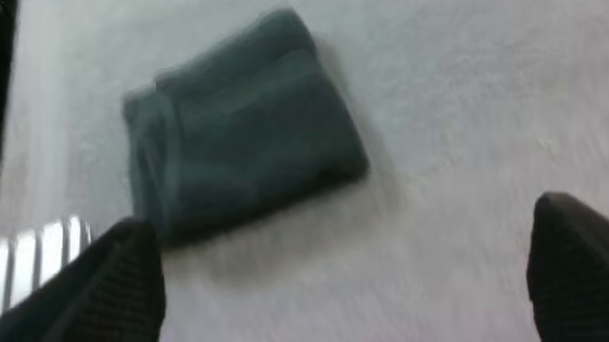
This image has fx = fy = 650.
the cloth at (x=242, y=133) est. width: 0.15 m
viewer distance to the cloth at (x=242, y=133): 0.43 m
